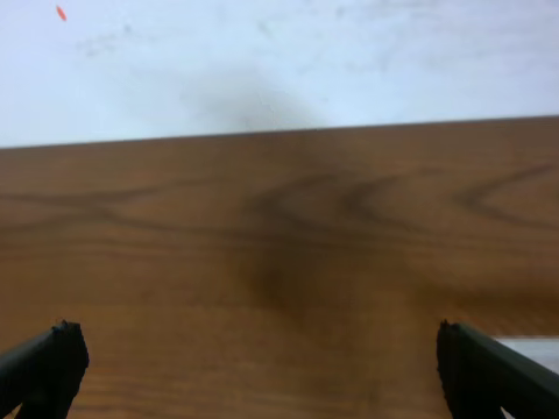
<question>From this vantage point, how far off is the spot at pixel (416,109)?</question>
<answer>Roughly 42.2 cm.</answer>
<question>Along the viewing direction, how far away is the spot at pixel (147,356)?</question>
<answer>Roughly 32.8 cm.</answer>
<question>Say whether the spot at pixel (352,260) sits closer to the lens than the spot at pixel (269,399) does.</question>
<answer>No.</answer>
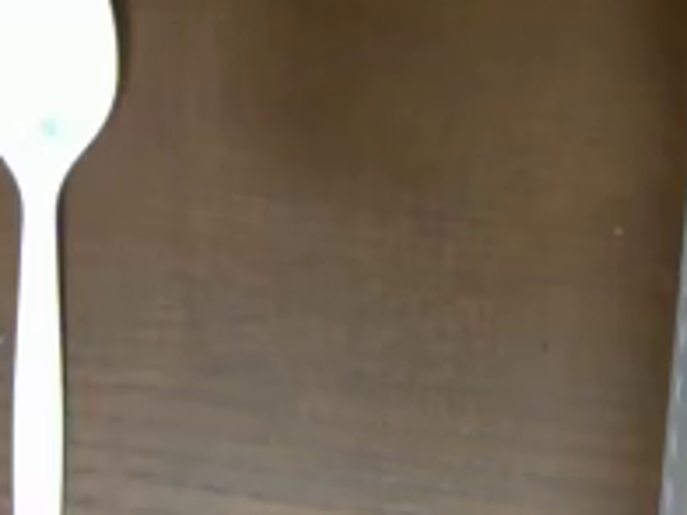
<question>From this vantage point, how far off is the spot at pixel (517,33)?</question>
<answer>Roughly 30.1 cm.</answer>
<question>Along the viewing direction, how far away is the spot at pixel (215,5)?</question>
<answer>Roughly 30.2 cm.</answer>
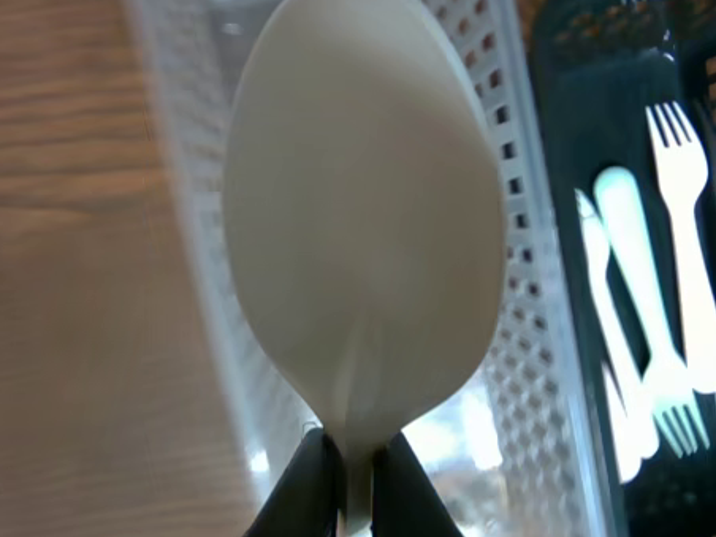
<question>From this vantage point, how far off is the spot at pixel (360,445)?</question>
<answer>Roughly 9.3 cm.</answer>
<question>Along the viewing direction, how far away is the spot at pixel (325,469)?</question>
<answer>Roughly 7.5 cm.</answer>
